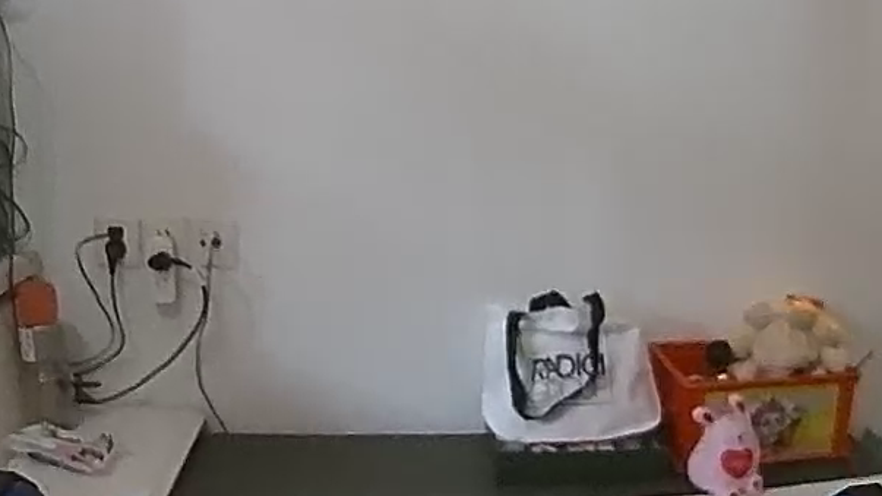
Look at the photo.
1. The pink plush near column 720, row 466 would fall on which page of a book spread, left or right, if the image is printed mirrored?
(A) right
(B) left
(B)
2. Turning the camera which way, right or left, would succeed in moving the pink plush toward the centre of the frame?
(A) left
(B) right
(B)
